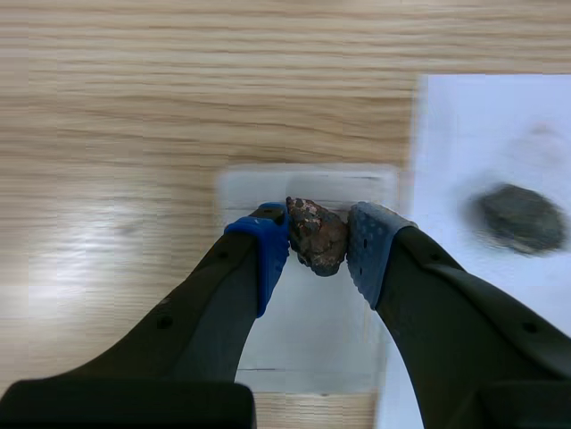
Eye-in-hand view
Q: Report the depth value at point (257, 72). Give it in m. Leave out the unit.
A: 0.116
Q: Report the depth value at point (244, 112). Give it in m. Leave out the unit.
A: 0.121
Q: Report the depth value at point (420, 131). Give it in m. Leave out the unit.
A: 0.120
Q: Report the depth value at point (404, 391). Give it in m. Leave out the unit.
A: 0.168
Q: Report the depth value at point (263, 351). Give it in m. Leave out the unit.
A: 0.146
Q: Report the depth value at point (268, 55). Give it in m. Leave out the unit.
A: 0.114
